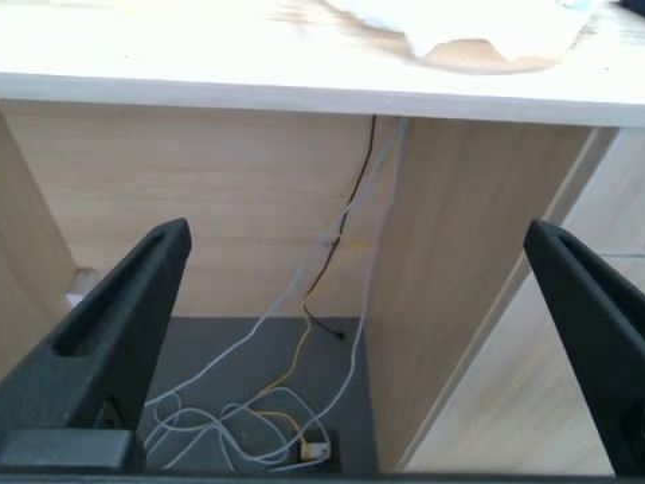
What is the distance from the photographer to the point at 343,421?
1100 millimetres

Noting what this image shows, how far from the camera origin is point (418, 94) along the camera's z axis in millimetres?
272

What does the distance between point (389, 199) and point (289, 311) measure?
1.546 feet

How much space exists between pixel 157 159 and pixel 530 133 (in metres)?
0.698

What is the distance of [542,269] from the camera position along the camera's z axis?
125 mm

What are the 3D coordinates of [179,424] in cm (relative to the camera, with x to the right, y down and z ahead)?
(-34.5, 44.2, 107.9)

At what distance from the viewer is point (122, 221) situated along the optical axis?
0.998 metres

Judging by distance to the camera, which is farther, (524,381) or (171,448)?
(171,448)

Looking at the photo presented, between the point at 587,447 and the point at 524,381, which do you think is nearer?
the point at 524,381

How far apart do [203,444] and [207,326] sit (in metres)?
0.315

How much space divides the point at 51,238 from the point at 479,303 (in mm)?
888

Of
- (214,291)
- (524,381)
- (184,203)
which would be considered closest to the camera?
(524,381)

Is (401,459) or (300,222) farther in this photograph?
(300,222)

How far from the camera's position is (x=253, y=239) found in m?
1.052

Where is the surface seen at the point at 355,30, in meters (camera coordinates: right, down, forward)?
(0.026, -0.167, 0.356)

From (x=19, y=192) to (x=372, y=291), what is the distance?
2.566 ft

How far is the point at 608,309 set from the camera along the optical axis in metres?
0.095

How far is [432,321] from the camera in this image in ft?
2.260

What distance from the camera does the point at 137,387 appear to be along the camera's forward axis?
9.6 cm

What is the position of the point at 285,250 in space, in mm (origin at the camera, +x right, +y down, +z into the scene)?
(-87, 23, 1081)

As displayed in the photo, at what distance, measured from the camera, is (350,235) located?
3.438 feet

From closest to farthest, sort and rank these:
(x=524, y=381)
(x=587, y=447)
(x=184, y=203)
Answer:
(x=524, y=381) < (x=587, y=447) < (x=184, y=203)

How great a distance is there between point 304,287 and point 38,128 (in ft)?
2.227
